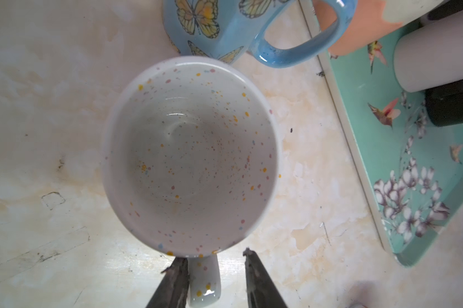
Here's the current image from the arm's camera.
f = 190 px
Question: vertically in the picture, does the handle at (273, 57) go down or up to reach the speckled mug at (192, 142)?
Answer: down

Question: quick one: does the green floral tray at (416, 161) have to move left or right to line up with the gripper?
Answer: left

Question: If the green floral tray at (416, 161) were pushed to the handle at (273, 57), would it move closer to the viewer or farther from the viewer?
Answer: closer

Question: The direction from the handle at (273, 57) to the green floral tray at (416, 161) in the image: down or up?
Answer: down

Question: Relative to the speckled mug at (192, 142), is the gripper on the right or the left in this photo?
Answer: right

Question: In this photo, is the gripper on the left or the right side of the handle at (273, 57)?
Answer: left

Question: i need to know: does the speckled mug at (192, 142) go farther from the camera or closer to the camera when it's moved to the green floral tray at (416, 161)?
Answer: farther

